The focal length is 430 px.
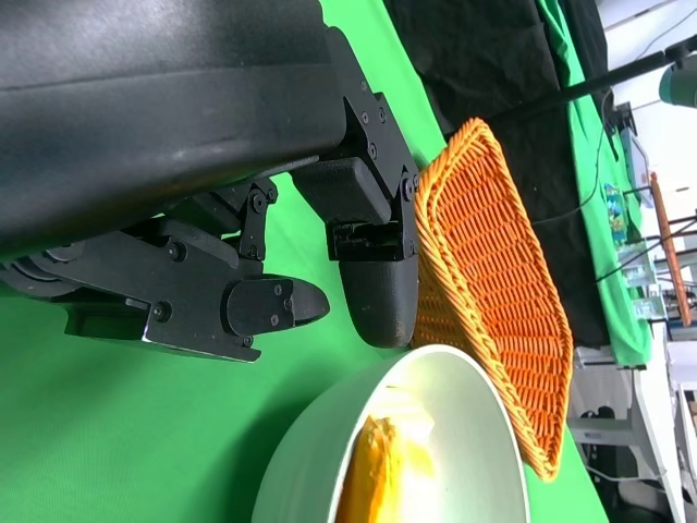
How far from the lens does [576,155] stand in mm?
776

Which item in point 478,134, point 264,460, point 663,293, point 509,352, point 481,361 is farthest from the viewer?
point 663,293

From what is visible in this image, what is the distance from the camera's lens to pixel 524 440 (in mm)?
335

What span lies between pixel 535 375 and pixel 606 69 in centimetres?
93.4

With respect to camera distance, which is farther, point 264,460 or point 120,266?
point 264,460

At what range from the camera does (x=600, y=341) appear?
968 mm

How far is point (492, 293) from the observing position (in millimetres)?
467

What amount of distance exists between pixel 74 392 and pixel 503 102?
2.578ft

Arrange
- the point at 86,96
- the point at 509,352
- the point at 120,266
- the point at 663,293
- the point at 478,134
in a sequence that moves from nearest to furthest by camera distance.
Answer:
the point at 86,96
the point at 120,266
the point at 478,134
the point at 509,352
the point at 663,293

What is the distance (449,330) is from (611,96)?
1.012 m

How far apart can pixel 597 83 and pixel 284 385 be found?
2.288 feet

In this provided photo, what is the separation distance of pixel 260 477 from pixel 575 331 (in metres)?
0.929

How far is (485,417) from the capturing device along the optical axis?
277 millimetres

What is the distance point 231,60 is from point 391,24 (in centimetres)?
45.2

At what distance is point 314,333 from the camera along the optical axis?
29.5 cm

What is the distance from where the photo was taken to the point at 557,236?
34.36 inches

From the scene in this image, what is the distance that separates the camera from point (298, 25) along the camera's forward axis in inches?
2.93

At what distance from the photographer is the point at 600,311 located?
925 mm

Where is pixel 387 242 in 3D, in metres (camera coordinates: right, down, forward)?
(0.009, -0.006, 0.129)

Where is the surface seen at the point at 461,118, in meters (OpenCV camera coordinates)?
(0.202, -0.276, 0.816)

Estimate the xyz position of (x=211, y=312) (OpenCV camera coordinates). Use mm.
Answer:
(-33, 11, 98)

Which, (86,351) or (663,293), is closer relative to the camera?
(86,351)

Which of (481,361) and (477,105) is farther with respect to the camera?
(477,105)
